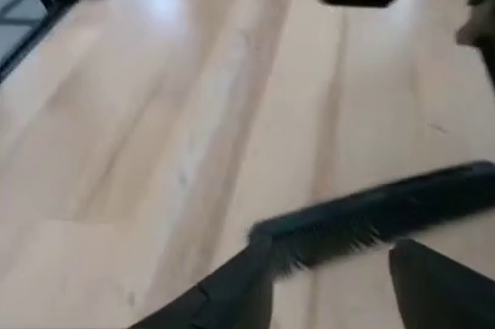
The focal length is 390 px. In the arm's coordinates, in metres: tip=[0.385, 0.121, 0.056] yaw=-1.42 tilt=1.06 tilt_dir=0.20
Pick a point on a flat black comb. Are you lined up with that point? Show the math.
Flat black comb: at (381, 218)
Spot straight below the gripper: (332, 327)
Gap right in the image ~ 0.026 m
Gap up in the image ~ 0.050 m
Image right, in the arm's axes = (cos(yaw), sin(yaw)) = (cos(-1.42), sin(-1.42)) = (0.150, -0.989)
Image up, in the arm's axes = (-sin(yaw), cos(yaw)) = (0.989, 0.150)
Move = gap right * image right + gap up * image up = 0.026 * (0.150, -0.989) + 0.050 * (0.989, 0.150) = (0.053, -0.018) m
New position = tip + move = (0.385, 0.121) + (0.053, -0.018) = (0.438, 0.103) m
Distance to move = sqrt(0.053**2 + (-0.018)**2) = 0.056 m
Lined up (within 0.02 m)? 0.056 >= 0.02, so no
